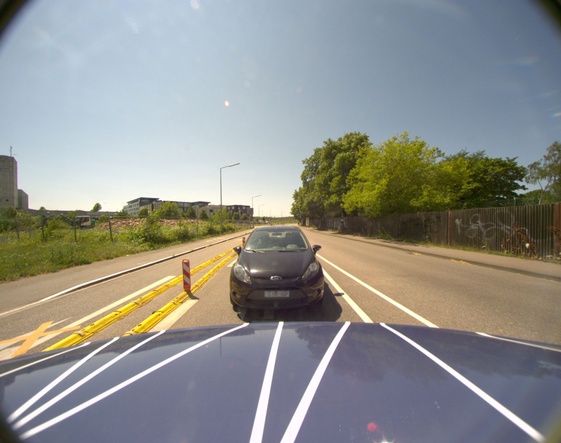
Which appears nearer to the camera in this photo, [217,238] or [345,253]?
[345,253]

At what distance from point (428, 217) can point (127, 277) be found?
50.9ft

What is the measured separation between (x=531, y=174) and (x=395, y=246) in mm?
66966

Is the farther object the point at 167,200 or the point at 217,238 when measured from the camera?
the point at 167,200

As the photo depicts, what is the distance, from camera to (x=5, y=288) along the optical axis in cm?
517

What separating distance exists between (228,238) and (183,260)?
36.8 ft

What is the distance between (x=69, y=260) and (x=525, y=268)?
626 inches

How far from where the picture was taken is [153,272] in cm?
710

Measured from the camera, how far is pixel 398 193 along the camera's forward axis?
16.3 meters

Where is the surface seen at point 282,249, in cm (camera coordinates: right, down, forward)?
(1, 66, 502)

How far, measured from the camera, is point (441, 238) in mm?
11369

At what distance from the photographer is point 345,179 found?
21.6 metres

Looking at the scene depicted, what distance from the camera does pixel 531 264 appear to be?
7.16 metres

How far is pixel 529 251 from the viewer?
752 cm

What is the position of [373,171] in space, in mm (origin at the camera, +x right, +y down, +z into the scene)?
(6729, -3786, 14380)

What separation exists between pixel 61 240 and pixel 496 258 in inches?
1011

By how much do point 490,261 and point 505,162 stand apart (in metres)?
59.5

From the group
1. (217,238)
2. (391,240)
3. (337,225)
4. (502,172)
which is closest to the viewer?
(391,240)

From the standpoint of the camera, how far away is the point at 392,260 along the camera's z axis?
346 inches

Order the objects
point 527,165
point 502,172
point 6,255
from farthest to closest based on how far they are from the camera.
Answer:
point 527,165 > point 502,172 > point 6,255

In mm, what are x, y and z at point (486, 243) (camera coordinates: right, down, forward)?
(9412, 903, 9060)

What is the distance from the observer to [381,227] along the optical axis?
17334mm

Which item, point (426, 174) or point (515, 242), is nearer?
point (515, 242)
